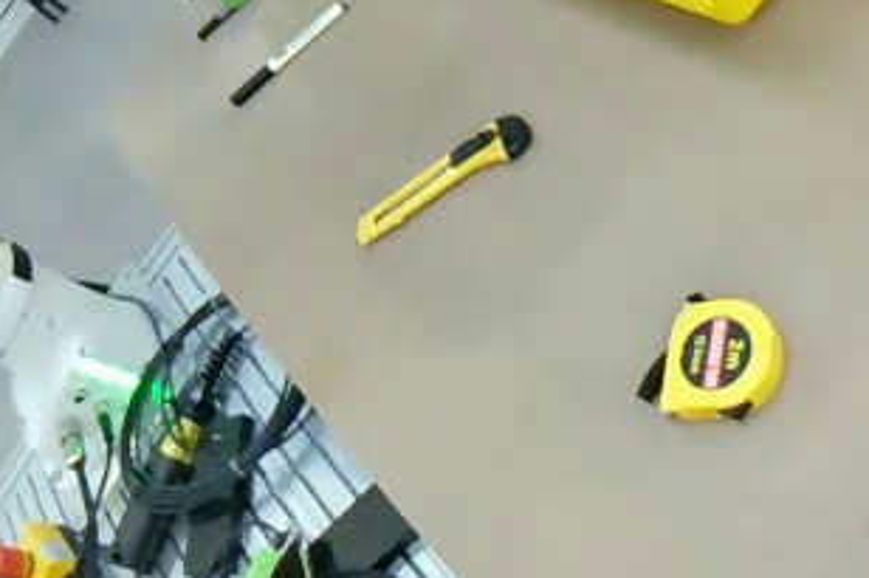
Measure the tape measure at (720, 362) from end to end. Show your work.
Physical size ≈ 6.4 cm
Endpoints: (691, 419), (751, 304)
Size in the image = √((751 − 691)² + (419 − 304)²) = 130 px
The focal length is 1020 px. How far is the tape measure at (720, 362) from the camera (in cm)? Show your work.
Distance = focal length × physical size / size in the image = 1020 × 6.4 / 130 = 50.2 cm
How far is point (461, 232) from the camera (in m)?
0.666
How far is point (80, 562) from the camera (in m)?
0.908
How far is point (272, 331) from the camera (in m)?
0.724
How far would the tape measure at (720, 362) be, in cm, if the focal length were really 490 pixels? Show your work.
Distance = focal length × physical size / size in the image = 490 × 6.4 / 130 = 24.1 cm
